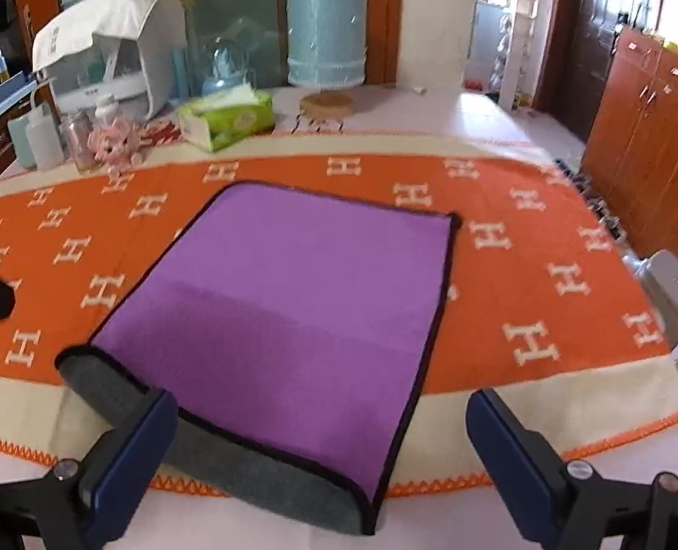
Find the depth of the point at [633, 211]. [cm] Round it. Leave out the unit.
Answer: 148
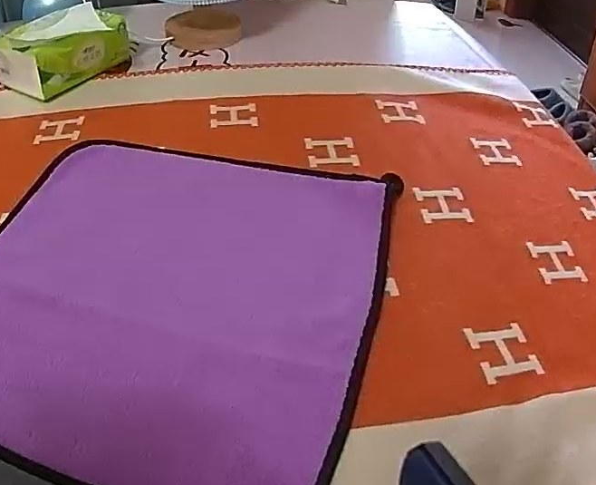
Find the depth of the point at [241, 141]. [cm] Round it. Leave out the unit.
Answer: 51
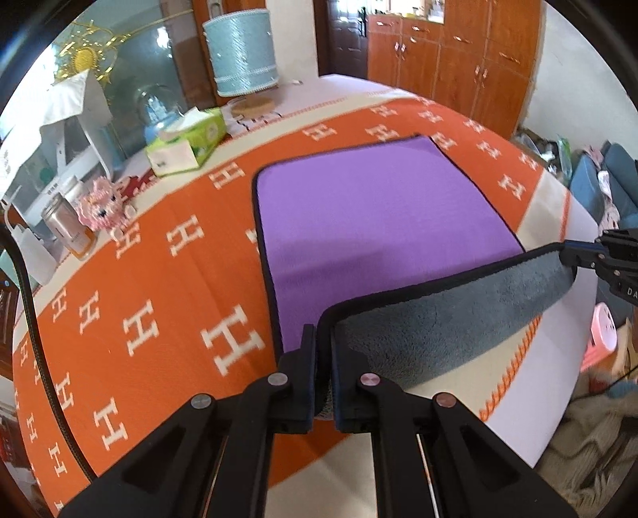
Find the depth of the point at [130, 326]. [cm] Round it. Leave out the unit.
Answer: 20
